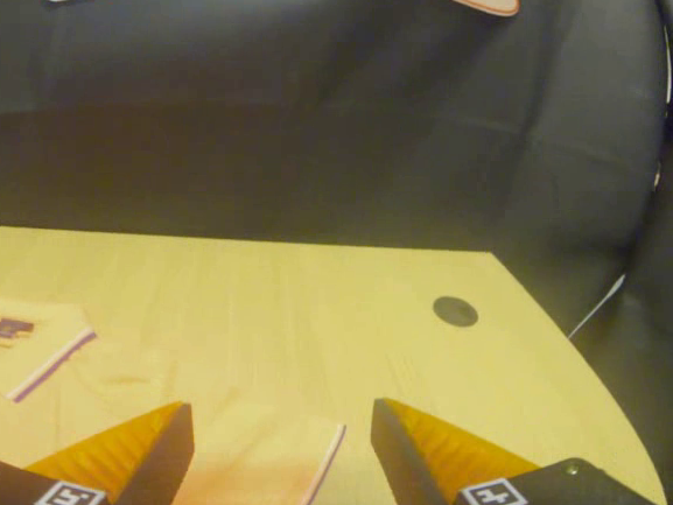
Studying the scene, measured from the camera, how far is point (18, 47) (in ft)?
0.839

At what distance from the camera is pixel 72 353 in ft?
0.788

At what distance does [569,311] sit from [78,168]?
0.806m

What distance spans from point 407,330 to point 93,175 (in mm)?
410

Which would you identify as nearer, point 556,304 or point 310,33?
point 310,33

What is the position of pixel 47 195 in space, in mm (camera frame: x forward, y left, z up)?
(366, 366, 84)

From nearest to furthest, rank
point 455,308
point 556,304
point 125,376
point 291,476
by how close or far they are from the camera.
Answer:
point 291,476 → point 125,376 → point 455,308 → point 556,304

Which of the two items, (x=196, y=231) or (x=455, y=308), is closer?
(x=455, y=308)

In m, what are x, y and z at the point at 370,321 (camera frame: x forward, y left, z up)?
(0.356, -0.034, -0.075)

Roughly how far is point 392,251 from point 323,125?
0.203 m

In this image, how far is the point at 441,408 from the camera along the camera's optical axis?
0.270 meters

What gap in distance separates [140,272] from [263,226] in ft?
0.542

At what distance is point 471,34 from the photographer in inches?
14.48

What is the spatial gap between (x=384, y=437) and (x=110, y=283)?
0.319 m

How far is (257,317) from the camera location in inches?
13.09

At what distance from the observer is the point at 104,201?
1.285 ft

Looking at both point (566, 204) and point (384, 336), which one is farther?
point (566, 204)

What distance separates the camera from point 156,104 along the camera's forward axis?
350 millimetres

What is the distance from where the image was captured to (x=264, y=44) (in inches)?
13.44

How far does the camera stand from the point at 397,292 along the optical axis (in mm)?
406

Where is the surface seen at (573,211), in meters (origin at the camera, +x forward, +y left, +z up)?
(0.503, -0.381, 0.070)

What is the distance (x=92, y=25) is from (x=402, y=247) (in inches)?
20.44

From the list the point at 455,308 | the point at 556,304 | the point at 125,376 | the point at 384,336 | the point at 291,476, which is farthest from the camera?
the point at 556,304
